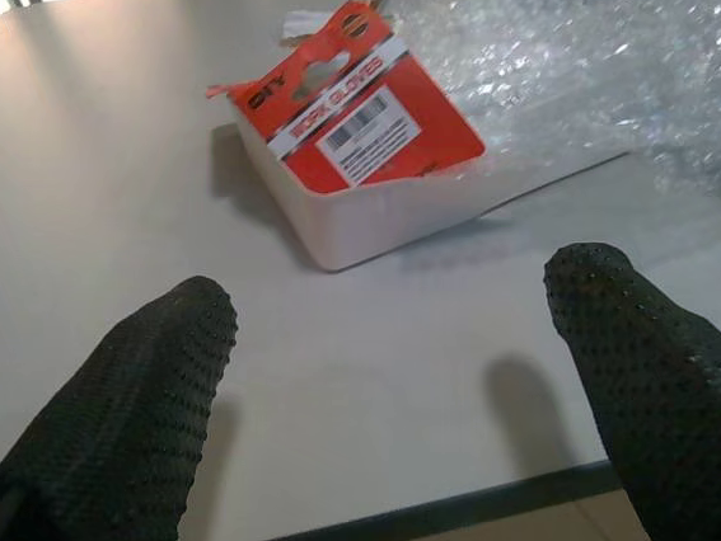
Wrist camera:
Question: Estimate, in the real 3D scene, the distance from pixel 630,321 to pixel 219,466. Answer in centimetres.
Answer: about 9.4 cm

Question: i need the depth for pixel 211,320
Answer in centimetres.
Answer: about 8.9 cm

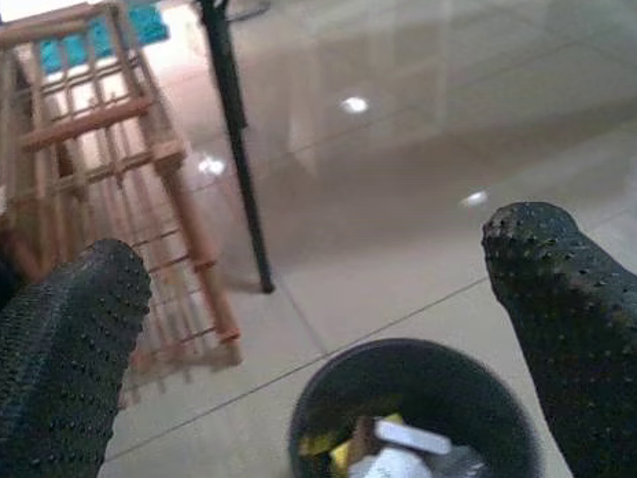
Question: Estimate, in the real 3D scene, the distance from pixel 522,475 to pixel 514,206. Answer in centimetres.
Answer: about 57.4 cm

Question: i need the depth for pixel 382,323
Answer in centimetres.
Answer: about 99.0 cm

